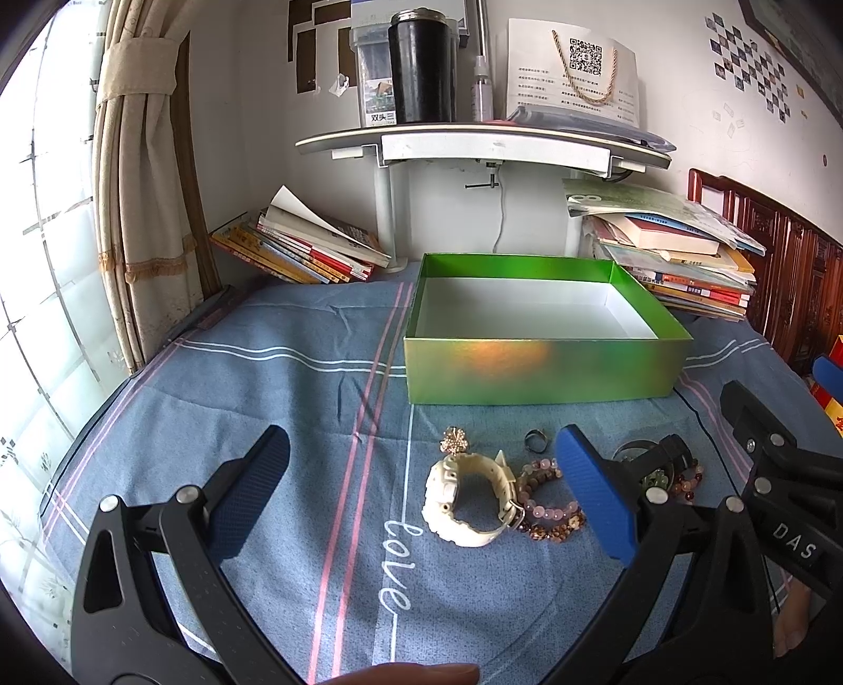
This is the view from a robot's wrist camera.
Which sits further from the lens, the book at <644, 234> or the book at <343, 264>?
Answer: The book at <343, 264>
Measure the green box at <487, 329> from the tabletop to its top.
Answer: 0.073 m
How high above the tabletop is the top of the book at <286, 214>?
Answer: 0.148 m
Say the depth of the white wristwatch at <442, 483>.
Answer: 0.178 m
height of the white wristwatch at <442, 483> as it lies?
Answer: 0.040 m
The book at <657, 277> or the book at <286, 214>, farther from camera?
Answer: The book at <286, 214>
